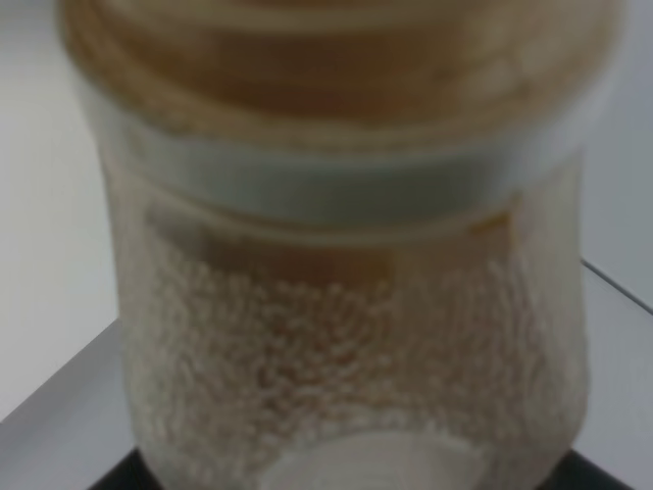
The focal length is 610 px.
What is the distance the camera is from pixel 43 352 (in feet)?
0.875

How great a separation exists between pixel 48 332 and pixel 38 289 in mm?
28

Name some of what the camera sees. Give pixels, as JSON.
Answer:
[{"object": "bottle", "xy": [347, 326]}, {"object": "drink", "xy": [337, 72]}]

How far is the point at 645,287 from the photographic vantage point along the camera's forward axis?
15.17 inches

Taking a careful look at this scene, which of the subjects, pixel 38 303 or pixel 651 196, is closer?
pixel 38 303

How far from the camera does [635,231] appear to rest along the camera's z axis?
38.3 centimetres

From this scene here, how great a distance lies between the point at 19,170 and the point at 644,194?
0.348 metres

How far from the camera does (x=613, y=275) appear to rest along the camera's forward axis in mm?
385

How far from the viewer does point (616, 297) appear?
1.263ft

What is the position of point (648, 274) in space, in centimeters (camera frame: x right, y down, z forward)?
(20.1, 1.6, 38.5)

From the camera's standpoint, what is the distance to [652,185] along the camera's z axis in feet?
1.254

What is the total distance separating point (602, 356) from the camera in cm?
37.7

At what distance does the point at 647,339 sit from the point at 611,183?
0.098 m

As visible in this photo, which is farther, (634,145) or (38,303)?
(634,145)

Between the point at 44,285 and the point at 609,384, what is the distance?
322mm

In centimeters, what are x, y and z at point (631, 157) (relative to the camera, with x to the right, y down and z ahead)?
(19.0, -5.6, 38.4)

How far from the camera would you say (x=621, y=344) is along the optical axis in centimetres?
37.9
